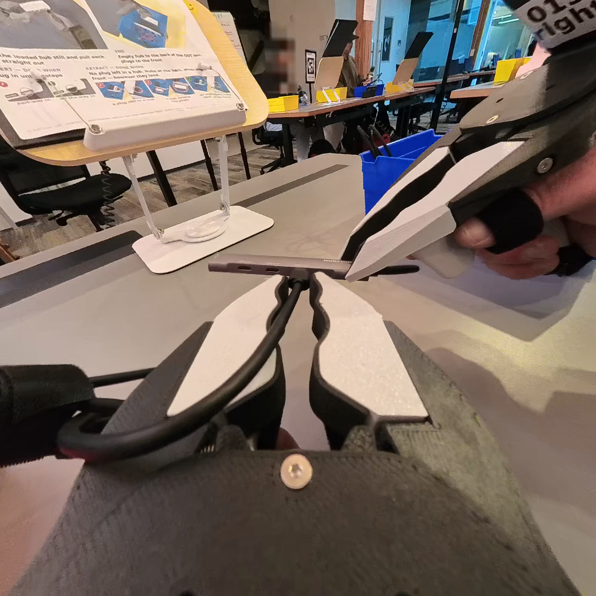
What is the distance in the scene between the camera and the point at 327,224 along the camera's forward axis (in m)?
0.439

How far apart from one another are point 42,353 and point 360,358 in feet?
1.157

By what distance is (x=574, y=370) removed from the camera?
0.633 feet

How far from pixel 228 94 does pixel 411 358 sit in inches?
18.48

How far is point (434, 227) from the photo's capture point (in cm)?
12.9

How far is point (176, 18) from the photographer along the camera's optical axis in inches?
14.58

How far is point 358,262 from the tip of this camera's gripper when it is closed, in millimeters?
40

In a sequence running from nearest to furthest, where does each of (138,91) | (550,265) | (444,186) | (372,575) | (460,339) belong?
(372,575) → (444,186) → (550,265) → (460,339) → (138,91)

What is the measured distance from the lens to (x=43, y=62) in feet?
0.933

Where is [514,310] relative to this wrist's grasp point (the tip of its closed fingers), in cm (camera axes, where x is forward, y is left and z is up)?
(10.3, -21.3, -2.3)

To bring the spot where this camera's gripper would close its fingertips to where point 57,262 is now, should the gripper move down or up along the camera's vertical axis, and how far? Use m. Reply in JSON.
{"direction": "up", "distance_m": 0.053}

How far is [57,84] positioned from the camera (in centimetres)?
28.5

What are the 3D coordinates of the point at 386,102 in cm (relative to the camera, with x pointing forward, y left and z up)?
(307.1, -108.8, 239.6)

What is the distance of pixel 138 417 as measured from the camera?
0.062 m

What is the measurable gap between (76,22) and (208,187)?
3303mm

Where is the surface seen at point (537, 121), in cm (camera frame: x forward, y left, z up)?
(11.6, -11.2, 8.2)

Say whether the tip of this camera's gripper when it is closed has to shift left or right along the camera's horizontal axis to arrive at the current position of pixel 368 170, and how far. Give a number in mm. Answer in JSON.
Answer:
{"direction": "right", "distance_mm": 106}

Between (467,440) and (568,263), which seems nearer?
(467,440)

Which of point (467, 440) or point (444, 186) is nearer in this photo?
point (467, 440)

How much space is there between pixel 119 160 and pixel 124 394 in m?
4.592

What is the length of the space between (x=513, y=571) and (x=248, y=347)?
7.1 cm

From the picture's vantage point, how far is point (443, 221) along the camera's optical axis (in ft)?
0.416

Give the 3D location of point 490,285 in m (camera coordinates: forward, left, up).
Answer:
(0.278, -0.214, 0.014)

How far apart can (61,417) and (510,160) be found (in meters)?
0.198

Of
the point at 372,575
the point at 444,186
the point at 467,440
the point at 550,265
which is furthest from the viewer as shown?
the point at 550,265

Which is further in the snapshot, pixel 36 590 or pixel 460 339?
pixel 460 339

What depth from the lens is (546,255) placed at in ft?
0.511
